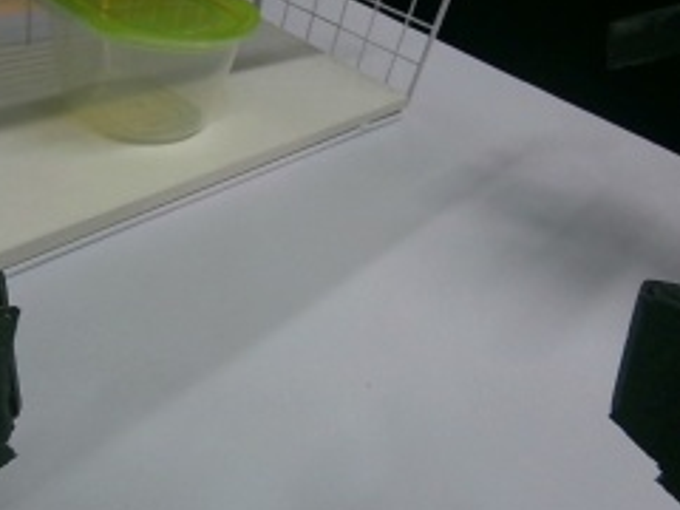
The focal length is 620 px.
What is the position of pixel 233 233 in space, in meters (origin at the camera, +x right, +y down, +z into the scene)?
(-0.052, -0.010, 0.293)

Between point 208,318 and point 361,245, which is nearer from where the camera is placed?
point 208,318

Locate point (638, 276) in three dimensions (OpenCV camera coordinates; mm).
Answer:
(170, 13, 379)

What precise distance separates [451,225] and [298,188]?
0.295 ft

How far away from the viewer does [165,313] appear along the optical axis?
0.239 metres

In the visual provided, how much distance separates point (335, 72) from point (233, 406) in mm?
303

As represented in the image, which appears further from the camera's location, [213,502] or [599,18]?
[599,18]

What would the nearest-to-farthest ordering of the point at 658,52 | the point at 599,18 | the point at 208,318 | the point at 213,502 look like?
the point at 213,502
the point at 208,318
the point at 658,52
the point at 599,18

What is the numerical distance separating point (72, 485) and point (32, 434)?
0.073ft

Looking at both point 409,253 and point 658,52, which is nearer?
point 409,253

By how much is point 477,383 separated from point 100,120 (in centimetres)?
21.4

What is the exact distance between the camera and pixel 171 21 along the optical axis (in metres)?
0.305

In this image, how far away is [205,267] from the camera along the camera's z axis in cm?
26.7

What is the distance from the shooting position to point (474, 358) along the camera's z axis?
277mm

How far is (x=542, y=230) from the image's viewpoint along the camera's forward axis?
1.277ft

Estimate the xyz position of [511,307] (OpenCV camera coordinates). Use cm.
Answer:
(8.3, 2.6, 31.6)

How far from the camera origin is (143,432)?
0.195m

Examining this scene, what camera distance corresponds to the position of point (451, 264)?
330 millimetres

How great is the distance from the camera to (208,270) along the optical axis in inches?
10.50

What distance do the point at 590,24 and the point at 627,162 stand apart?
0.268 metres

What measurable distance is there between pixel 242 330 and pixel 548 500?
12.9 centimetres

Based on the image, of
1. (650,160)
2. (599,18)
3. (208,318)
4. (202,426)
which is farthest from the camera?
(599,18)

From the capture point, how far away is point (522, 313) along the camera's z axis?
0.315 m
